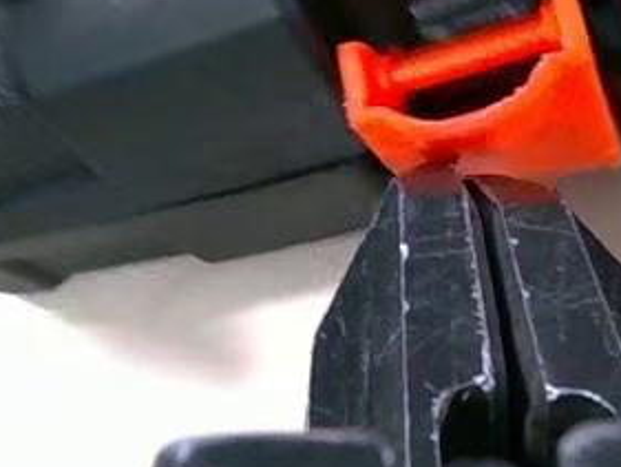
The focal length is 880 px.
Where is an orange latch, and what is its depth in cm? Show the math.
Location: (551, 127)
Edges: (364, 140), (596, 67)
Apparent span = √((596 − 364)² + (140 − 67)²) = 243 px
Actual span ≈ 2.7 cm
Distance from the camera = focal length × actual span / apparent span = 880 × 2.7 / 243 = 9.8 cm
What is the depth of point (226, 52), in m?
0.106
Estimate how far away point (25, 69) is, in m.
0.115
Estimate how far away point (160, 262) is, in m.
0.167
